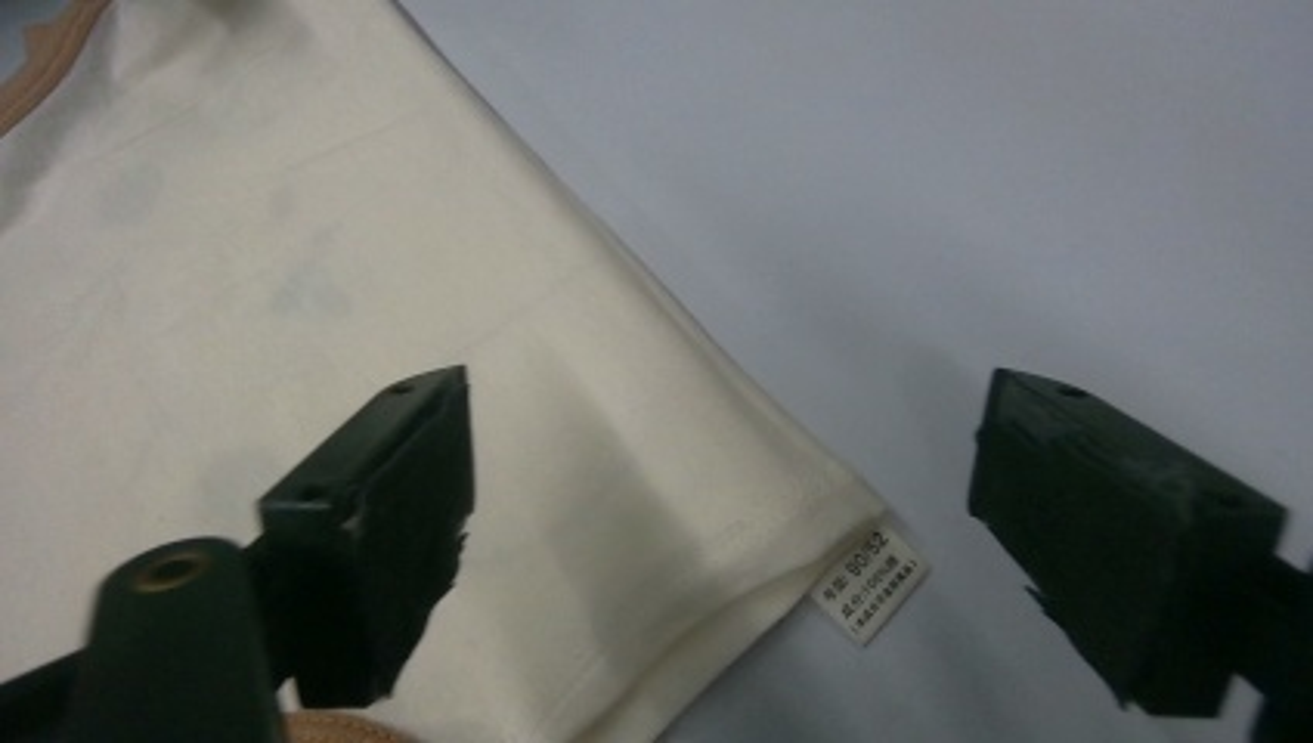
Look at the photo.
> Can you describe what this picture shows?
Two dark gripper fingers are spread over a cream-colored piece of fabric with brown trim and a small printed tag, lying on a plain grayish-blue surface.
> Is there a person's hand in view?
No, there is no person's hand in view.
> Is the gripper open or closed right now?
The gripper is open, with a wide gap between its fingers.
> For this image, determine the depth of the small white label at (871, 586). Use m. Number only.
0.119
